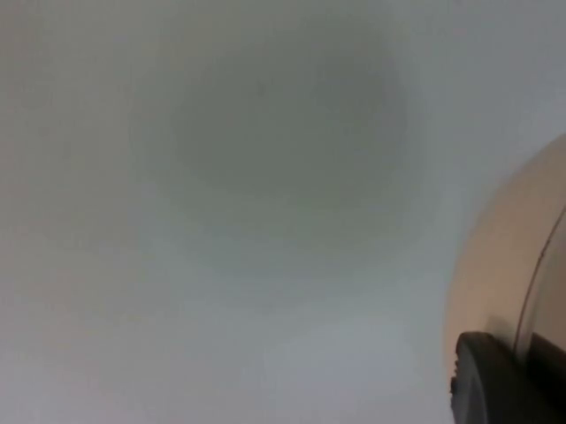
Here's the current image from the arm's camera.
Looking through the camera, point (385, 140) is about 323 millimeters away.
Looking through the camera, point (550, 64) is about 339 millimeters away.
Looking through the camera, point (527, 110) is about 339 millimeters away.
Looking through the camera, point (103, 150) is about 293 millimeters away.
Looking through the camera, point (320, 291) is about 324 millimeters away.
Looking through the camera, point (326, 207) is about 320 millimeters away.
